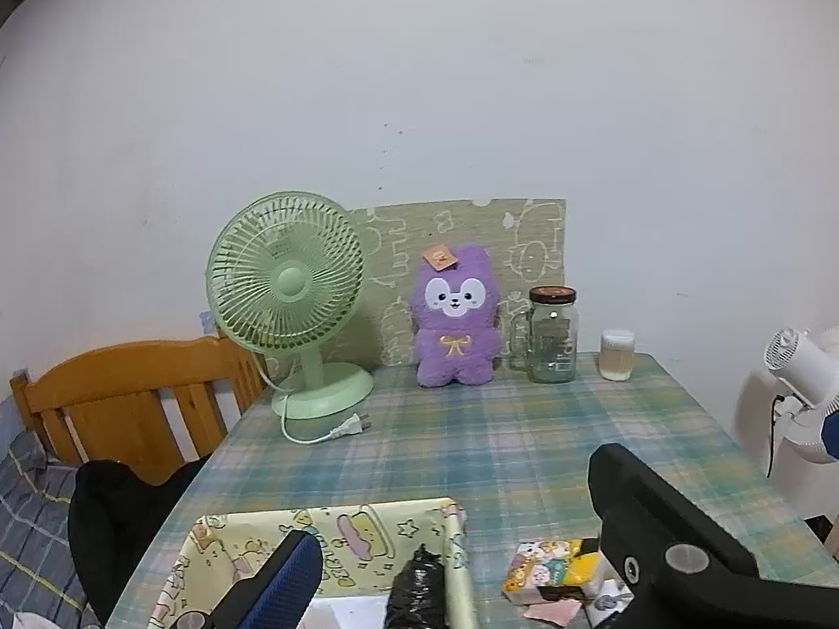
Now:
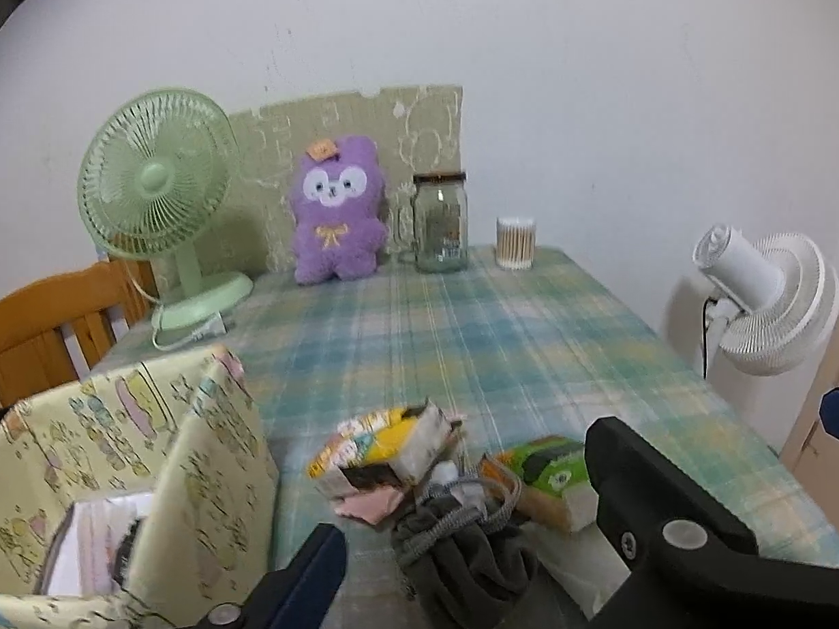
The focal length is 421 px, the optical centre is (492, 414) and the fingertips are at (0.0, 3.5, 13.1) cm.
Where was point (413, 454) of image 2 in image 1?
[596, 579]
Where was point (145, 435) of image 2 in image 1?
[360, 559]
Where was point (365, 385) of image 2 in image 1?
[520, 505]
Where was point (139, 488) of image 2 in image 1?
[337, 594]
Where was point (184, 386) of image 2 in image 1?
[410, 526]
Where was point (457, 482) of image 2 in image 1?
[620, 595]
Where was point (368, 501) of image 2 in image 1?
[553, 609]
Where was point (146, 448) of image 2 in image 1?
[358, 568]
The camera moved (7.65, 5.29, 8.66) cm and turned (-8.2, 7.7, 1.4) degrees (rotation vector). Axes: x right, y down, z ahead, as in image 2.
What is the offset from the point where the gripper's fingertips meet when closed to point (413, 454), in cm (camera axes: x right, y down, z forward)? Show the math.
Same point in image 1: (596, 579)
Lens distortion: too large to triangulate
Estimated depth ≈ 20.5 cm
Right of the camera = (x − centre x) × depth / focal length = (413 − 492) × 20.5 / 421 = -3.8 cm
Down from the camera = (y − centre y) × depth / focal length = (454 − 414) × 20.5 / 421 = 1.9 cm
Offset = (right, down, depth) − fingertips = (-3.8, 1.9, 20.5) − (0.0, 3.5, 13.1) = (-3.8, -1.6, 7.4) cm
If I closed now, would that point be between the fingertips? no
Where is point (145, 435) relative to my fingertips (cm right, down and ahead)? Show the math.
Same point in image 1: (360, 559)
Lens distortion: too large to triangulate
Estimated depth ≈ 18.5 cm
Right of the camera ≈ -20.5 cm
Down from the camera ≈ 1.2 cm
Offset = (right, down, depth) − fingertips = (-20.5, 1.2, 18.5) − (0.0, 3.5, 13.1) = (-20.5, -2.3, 5.4) cm
If I closed now, would that point be between the fingertips? no
